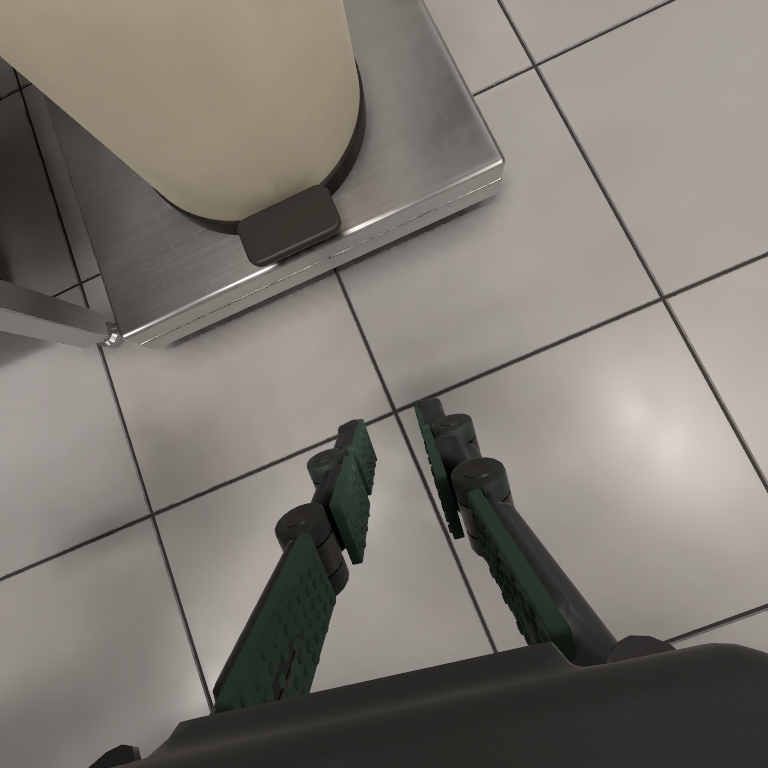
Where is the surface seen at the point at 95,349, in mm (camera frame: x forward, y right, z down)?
(491, -384, -46)

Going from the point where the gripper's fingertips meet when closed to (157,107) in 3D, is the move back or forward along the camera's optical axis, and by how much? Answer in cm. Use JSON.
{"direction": "forward", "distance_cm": 6.8}

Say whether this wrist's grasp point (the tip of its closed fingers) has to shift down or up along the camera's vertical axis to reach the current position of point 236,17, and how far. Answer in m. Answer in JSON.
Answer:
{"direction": "up", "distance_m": 0.238}

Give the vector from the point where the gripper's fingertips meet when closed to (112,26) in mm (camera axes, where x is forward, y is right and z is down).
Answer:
(21, -145, -214)

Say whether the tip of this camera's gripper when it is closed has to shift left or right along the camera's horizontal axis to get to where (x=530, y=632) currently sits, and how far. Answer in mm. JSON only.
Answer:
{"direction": "right", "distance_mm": 23}

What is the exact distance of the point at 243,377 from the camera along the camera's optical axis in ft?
1.519

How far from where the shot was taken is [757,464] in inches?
15.31

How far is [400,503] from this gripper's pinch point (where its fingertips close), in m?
0.280

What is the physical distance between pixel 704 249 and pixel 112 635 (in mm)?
832

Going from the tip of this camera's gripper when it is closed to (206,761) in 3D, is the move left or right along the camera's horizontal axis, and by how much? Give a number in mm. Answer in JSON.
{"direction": "left", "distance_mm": 24}

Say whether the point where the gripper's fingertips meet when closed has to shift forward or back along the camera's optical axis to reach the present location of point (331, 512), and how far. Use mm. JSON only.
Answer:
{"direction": "back", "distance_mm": 42}

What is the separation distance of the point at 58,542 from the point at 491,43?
0.842 metres

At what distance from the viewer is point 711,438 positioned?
0.396 metres

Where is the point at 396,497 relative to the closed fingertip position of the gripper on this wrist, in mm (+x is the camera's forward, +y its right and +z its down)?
(259, 9, 102)

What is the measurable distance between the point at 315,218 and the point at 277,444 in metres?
0.261

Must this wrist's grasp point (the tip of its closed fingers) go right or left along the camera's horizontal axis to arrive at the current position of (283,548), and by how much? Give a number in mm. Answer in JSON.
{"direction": "left", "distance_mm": 35}

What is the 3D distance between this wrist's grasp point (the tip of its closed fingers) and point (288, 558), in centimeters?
7.9

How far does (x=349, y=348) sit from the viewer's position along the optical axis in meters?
0.451

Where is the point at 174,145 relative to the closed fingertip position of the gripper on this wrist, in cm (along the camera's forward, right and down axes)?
(9.9, -15.7, -20.3)

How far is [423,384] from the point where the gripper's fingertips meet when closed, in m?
0.274
